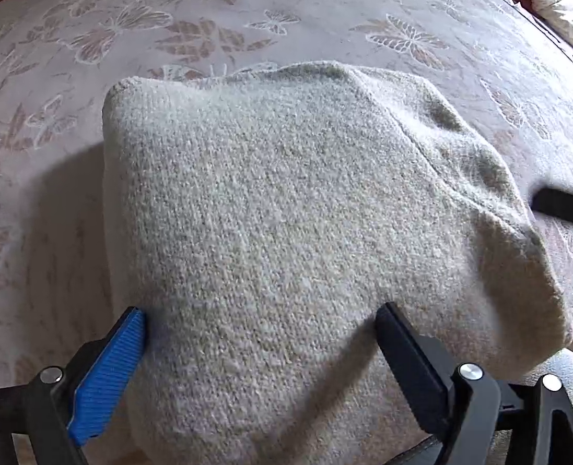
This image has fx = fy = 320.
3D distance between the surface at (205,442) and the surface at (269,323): 1.9 inches
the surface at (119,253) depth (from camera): 4.9 inches
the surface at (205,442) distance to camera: 3.5 inches
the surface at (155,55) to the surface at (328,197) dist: 10.6 inches
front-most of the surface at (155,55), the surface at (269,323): the surface at (269,323)
